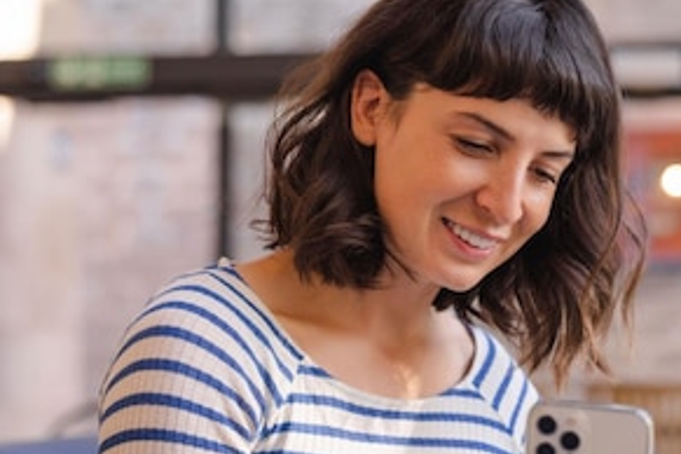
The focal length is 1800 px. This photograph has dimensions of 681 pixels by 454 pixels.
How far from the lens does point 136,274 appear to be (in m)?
8.84

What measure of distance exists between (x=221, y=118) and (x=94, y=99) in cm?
63

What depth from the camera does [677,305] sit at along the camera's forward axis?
8.26 metres

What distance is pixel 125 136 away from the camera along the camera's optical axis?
29.1 feet

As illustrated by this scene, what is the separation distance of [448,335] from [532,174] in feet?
0.86

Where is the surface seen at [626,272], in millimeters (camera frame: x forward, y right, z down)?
(1933, 308, 49)

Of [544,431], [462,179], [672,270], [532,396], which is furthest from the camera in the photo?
[672,270]

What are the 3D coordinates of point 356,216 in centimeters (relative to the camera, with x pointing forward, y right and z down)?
(161, 1, -1)

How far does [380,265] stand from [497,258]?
0.39 feet

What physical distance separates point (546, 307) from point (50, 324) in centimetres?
732

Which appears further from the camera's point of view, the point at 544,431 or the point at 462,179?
the point at 462,179

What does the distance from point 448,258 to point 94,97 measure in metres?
7.47

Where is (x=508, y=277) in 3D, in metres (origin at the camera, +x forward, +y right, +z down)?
(1.77, 0.17, 0.05)

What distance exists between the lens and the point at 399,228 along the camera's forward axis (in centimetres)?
157

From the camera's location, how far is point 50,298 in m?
8.91

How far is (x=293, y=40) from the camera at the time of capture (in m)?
8.76

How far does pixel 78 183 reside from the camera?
352 inches

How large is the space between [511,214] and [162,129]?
7422 millimetres

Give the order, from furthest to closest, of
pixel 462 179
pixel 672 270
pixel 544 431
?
pixel 672 270
pixel 462 179
pixel 544 431

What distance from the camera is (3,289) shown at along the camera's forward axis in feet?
29.5

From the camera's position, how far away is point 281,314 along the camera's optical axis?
1584 millimetres

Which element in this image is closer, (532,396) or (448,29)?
(448,29)

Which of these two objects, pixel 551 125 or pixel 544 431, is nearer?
pixel 544 431
